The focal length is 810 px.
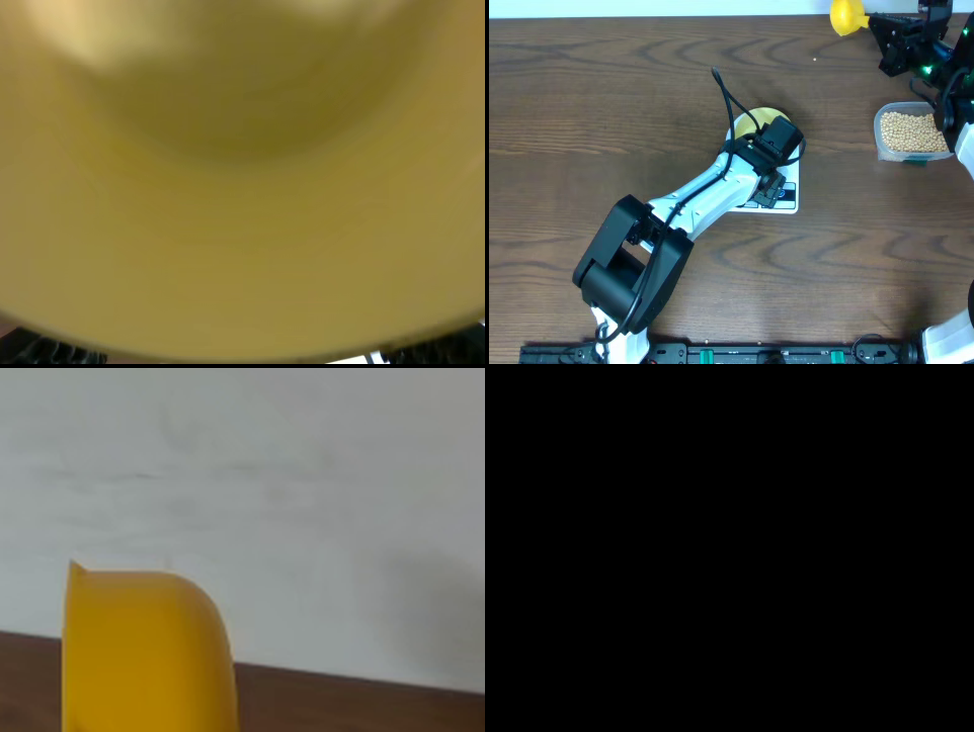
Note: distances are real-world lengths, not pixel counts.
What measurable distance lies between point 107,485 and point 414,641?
0.171 meters

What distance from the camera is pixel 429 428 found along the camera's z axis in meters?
0.341

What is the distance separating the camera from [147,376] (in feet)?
1.181

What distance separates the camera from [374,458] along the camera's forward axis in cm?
35.7

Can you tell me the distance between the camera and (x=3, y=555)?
0.487 metres

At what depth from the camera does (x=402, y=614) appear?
1.365ft

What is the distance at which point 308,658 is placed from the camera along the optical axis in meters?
0.461

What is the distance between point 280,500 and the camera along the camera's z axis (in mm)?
388

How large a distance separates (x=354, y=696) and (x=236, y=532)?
0.371ft

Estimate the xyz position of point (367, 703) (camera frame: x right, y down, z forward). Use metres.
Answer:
(0.062, 0.081, 0.444)

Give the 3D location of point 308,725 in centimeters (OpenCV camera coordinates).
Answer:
(3.3, 9.3, 44.1)

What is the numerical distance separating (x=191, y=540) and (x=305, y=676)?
0.105 metres

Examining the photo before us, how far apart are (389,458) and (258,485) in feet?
0.199

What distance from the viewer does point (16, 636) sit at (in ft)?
1.798

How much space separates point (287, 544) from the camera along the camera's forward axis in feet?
1.329

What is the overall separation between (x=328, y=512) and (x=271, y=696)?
126 mm

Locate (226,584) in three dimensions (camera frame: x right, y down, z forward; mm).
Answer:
(-10, 19, 439)

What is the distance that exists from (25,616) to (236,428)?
0.236 m
